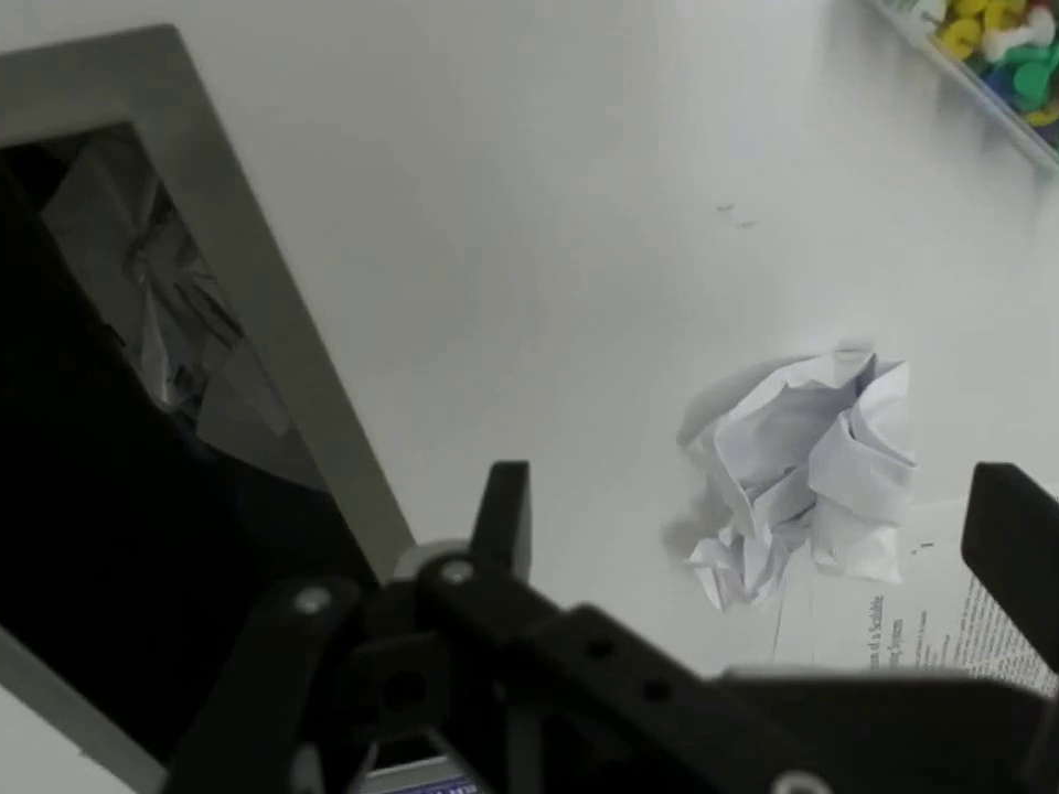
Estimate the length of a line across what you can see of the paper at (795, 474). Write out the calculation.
Actual span ≈ 6.9 cm
Endpoints: (708, 481), (914, 466)
Span in pixels = √((914 - 708)² + (481 - 466)²) = 207 px
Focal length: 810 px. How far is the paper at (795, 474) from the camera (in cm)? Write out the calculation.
Distance from the camera = focal length × actual span / span in pixels = 810 × 6.9 / 207 = 27.0 cm
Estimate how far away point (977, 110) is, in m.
0.20
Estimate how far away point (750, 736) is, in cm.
7.5
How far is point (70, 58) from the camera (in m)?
0.17
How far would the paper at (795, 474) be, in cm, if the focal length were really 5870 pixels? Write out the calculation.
Distance from the camera = focal length × actual span / span in pixels = 5870 × 6.9 / 207 = 195.7 cm
